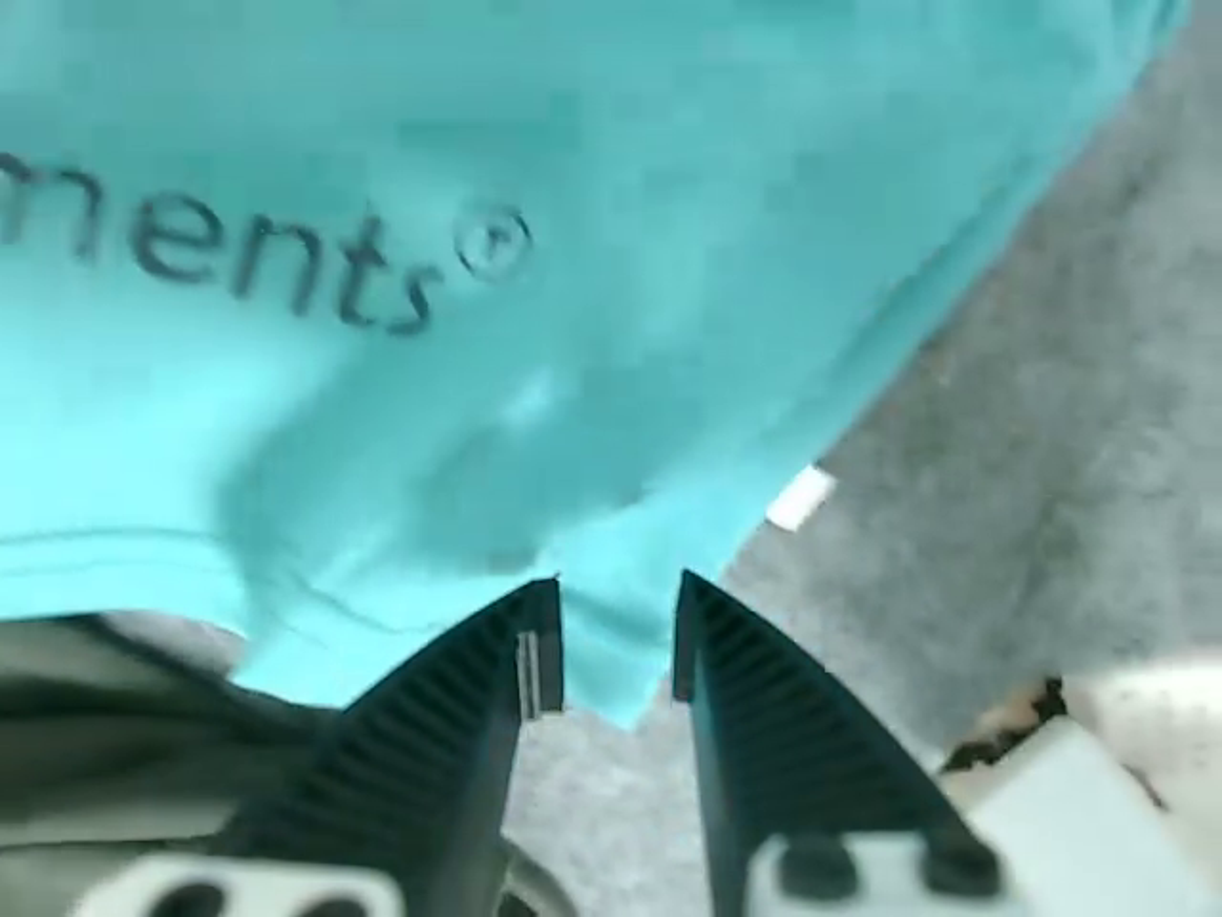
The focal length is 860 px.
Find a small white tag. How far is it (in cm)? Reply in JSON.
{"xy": [802, 497], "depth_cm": 17.8}
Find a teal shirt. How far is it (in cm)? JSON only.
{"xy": [575, 287], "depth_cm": 14.4}
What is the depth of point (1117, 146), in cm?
15.0
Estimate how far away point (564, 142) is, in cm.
13.2
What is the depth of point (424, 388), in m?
0.148
